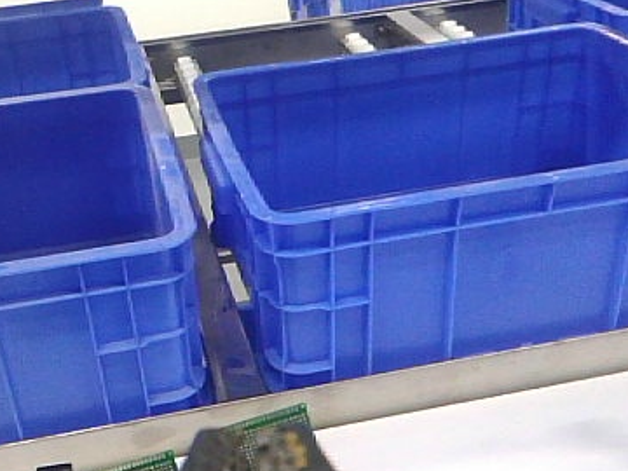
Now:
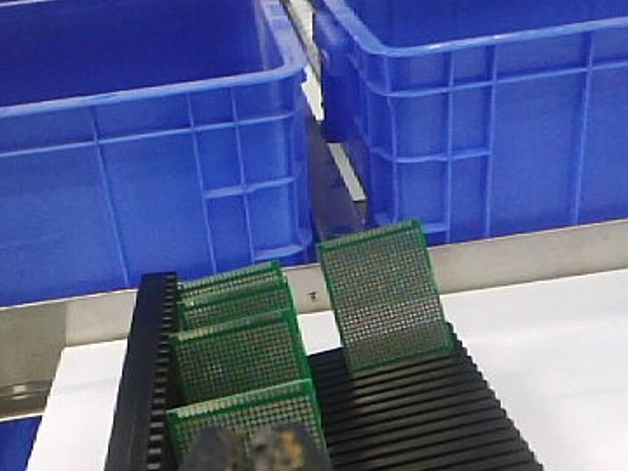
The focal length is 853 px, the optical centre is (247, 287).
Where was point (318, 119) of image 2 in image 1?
[208, 223]
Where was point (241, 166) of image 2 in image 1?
[134, 324]
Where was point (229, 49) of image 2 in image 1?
[118, 157]
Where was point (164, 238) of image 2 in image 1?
[58, 389]
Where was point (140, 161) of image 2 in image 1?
[32, 323]
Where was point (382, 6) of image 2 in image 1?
[267, 116]
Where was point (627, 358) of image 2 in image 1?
out of view
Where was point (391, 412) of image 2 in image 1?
out of view
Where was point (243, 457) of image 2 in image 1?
on the gripper
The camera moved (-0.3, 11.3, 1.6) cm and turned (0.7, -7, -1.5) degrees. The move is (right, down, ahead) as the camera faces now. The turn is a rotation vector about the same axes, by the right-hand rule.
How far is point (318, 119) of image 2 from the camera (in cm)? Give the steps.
Match in image 1: (208, 223)
Lens distortion: small
With the camera's turn undone = (208, 223) rotated by (-0.7, 7, 1.5) degrees = (314, 234)
Parallax in y = 234 - 119 = 115 px
Pixels from centre = 234 - 287 = -53 px
Depth = (focal length * move down - pixels from centre * move ahead) / parallax = (853 * 11.3 - (-53) * 1.6) / 115 = (9638.9 - (-84.8)) / 115 = 9723.7 / 115 = 84.6 cm
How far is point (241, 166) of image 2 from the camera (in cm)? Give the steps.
Match in image 1: (134, 324)
Lens distortion: small
With the camera's turn undone = (134, 324) rotated by (-0.7, 7, 1.5) degrees = (238, 333)
Parallax in y = 333 - 166 = 167 px
Pixels from centre = 333 - 287 = 46 px
Depth = (focal length * move down - pixels from centre * move ahead) / parallax = (853 * 11.3 - 46 * 1.6) / 167 = (9638.9 - 73.6) / 167 = 9565.3 / 167 = 57.3 cm
